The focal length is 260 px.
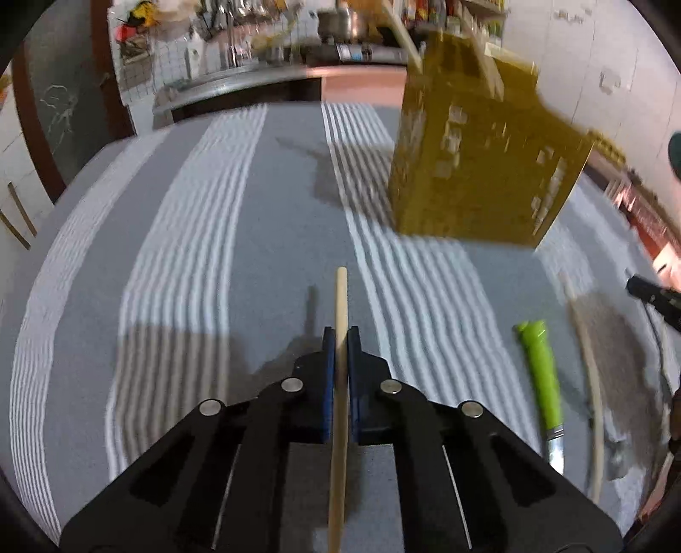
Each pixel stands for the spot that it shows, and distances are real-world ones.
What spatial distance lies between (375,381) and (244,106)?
1037mm

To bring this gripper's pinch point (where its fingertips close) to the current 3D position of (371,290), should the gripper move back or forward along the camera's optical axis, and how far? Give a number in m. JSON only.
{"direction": "forward", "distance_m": 0.048}

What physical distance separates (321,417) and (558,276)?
0.260 meters

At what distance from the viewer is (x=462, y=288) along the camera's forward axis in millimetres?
184

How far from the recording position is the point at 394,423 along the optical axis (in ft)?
0.216

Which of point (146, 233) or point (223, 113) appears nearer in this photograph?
point (146, 233)

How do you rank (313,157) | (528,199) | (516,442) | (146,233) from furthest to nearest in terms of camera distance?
(313,157), (146,233), (528,199), (516,442)

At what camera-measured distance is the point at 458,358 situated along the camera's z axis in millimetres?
150

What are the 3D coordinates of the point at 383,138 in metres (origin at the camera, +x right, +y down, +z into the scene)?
(0.060, -0.185, 0.329)

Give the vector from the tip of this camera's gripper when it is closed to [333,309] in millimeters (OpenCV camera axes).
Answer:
(-4, -11, 37)

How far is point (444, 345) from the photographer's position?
15.6 centimetres

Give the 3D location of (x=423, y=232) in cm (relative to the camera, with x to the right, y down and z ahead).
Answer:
(6.9, -3.3, 20.9)

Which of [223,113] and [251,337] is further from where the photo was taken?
[223,113]

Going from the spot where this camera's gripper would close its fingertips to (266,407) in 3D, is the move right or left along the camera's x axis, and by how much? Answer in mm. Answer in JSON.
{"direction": "left", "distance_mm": 22}

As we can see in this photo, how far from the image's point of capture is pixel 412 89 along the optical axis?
0.154 metres

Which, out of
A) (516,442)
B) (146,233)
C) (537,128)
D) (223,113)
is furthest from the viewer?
(223,113)

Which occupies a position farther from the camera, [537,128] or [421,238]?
[421,238]

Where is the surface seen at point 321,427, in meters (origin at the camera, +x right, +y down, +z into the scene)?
(-0.005, 0.045, 0.065)

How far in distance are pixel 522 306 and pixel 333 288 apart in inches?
6.05

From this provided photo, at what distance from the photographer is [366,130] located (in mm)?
341

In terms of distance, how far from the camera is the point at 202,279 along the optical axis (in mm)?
173

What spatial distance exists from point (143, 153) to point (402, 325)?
44.3cm

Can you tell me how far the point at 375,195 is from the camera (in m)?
0.245

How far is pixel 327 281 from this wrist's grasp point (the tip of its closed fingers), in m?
0.058

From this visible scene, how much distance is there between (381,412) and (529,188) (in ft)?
0.658

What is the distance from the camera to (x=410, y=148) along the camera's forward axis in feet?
0.558

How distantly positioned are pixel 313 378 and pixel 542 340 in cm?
16.8
